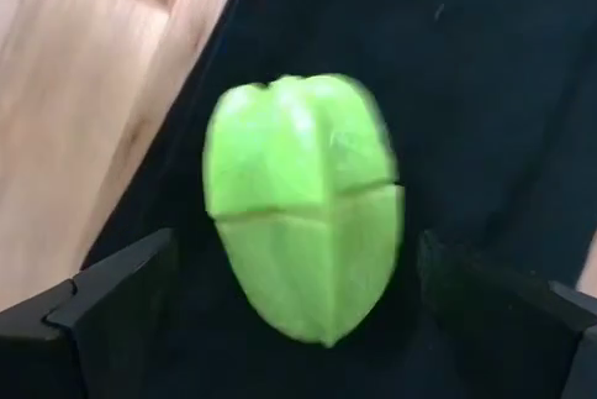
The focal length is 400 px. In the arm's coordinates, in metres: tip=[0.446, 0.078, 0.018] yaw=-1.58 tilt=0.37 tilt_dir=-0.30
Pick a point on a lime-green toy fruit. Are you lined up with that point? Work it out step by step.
Lime-green toy fruit: at (302, 201)
Spot straight below the gripper: (305, 249)
Offset right in the image ~ -0.004 m
Offset up in the image ~ 0.014 m
Image right, in the arm's axes = (cos(yaw), sin(yaw)) = (cos(-1.58), sin(-1.58)) = (-0.009, -1.000)
Image up, in the arm's axes = (-sin(yaw), cos(yaw)) = (1.000, -0.009)
Move = offset right * image right + offset up * image up = -0.004 * (-0.009, -1.000) + 0.014 * (1.000, -0.009) = (0.014, 0.004) m
New position = tip + move = (0.446, 0.078) + (0.014, 0.004) = (0.460, 0.082) m
Distance to move = sqrt(0.014**2 + 0.004**2) = 0.015 m
Lined up (within 0.02 m)? 0.015 < 0.02, so yes
